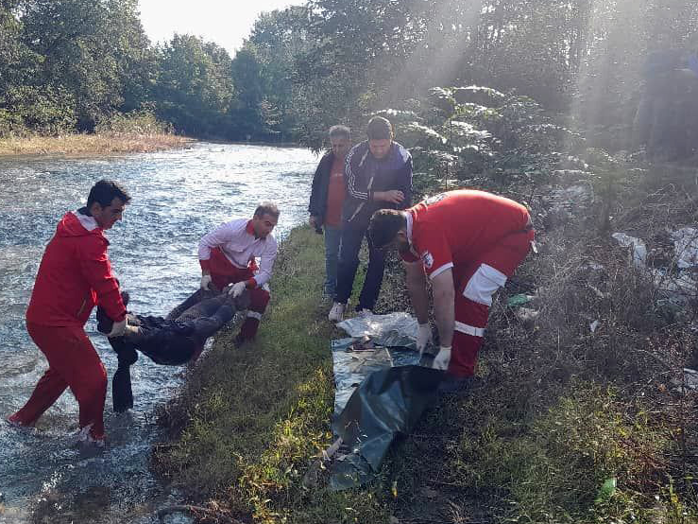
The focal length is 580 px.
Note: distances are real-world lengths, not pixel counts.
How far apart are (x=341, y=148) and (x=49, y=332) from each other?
10.3 feet

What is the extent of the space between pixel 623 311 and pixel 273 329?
10.1ft

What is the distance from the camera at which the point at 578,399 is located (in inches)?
151

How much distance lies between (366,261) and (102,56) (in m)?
36.5

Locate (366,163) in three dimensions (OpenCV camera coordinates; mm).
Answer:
(157, -890, 5272)

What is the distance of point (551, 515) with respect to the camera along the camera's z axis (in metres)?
2.92

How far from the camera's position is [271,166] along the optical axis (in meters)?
25.1

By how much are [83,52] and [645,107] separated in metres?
34.5

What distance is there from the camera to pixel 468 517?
3146 mm

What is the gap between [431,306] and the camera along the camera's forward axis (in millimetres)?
5288

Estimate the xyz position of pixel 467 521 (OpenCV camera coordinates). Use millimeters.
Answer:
(618, 1364, 3116)

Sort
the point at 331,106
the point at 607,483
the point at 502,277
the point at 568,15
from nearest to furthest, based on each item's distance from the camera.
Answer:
the point at 607,483
the point at 502,277
the point at 331,106
the point at 568,15

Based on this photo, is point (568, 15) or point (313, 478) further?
point (568, 15)

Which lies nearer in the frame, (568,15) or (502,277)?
(502,277)

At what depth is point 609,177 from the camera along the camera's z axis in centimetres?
713

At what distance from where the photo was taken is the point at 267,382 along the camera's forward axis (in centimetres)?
468

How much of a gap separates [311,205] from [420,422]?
9.00 ft

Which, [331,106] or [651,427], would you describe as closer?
[651,427]

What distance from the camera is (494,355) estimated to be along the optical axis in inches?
179

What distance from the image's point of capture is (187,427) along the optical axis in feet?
14.0

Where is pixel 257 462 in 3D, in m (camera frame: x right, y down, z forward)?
(-0.58, 1.26, 3.65)

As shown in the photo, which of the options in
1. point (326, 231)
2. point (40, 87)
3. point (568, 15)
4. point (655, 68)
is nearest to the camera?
point (326, 231)

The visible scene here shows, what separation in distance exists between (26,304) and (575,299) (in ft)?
20.0
